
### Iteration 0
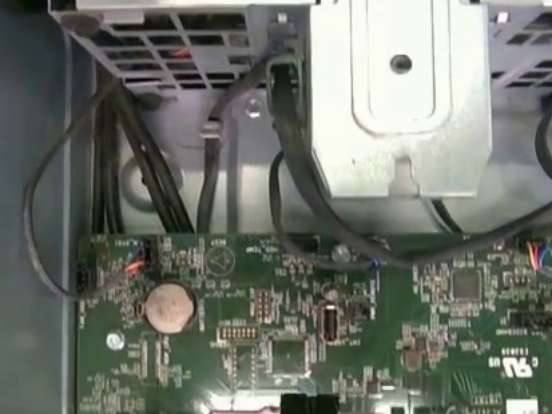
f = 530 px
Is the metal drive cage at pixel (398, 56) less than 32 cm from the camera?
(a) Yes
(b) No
(a) Yes

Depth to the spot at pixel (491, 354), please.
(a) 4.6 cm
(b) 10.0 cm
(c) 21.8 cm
(c) 21.8 cm

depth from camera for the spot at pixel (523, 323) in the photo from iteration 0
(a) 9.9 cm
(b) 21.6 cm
(b) 21.6 cm

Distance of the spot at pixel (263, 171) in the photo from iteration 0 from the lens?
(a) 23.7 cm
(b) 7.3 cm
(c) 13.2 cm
(a) 23.7 cm


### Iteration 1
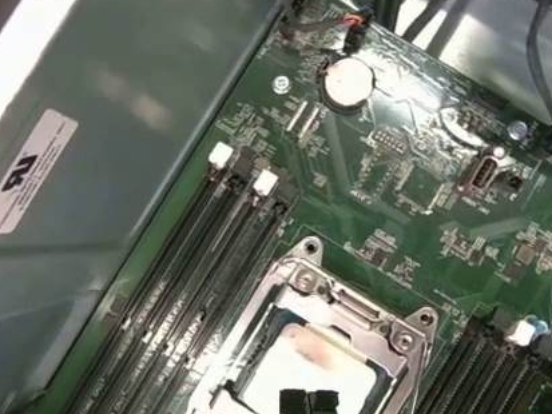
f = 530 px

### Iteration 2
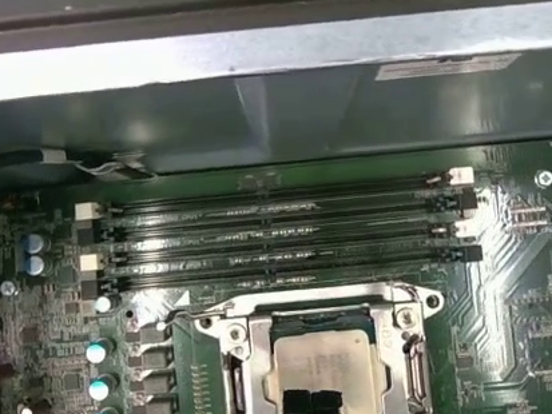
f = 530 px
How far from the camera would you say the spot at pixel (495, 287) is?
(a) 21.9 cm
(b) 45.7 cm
(a) 21.9 cm


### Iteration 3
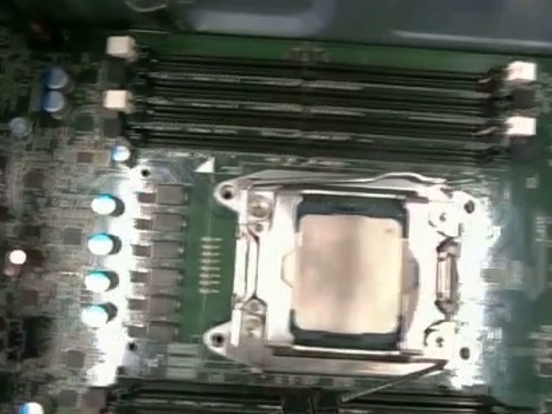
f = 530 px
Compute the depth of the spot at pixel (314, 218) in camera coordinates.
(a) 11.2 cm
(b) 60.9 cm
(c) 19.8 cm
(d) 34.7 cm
(c) 19.8 cm

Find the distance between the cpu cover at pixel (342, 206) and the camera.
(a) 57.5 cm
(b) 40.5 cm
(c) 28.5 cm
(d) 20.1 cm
(d) 20.1 cm

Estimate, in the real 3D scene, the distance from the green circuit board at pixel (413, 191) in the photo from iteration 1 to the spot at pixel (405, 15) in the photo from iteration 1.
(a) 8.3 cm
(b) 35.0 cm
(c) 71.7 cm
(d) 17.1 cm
(a) 8.3 cm

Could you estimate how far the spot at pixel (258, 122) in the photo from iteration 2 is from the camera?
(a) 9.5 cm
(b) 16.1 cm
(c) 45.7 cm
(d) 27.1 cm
(b) 16.1 cm

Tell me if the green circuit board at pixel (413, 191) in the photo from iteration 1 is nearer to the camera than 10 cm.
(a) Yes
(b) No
(b) No

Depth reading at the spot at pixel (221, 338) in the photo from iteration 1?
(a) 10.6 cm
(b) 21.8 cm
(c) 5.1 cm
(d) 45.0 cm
(b) 21.8 cm

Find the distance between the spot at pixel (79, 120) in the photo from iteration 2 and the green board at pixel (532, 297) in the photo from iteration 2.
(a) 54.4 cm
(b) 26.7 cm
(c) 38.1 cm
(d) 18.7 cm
(d) 18.7 cm

